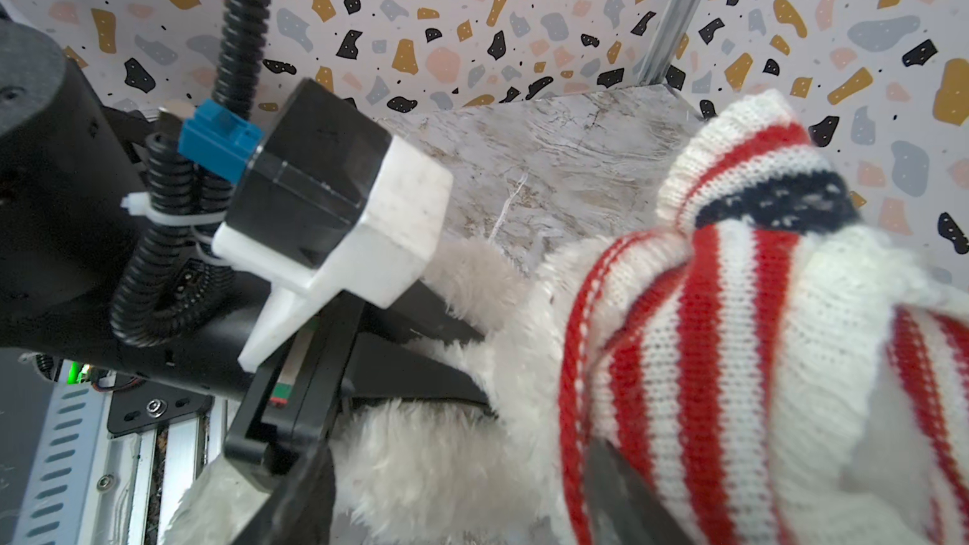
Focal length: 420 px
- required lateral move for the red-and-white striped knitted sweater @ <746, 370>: right
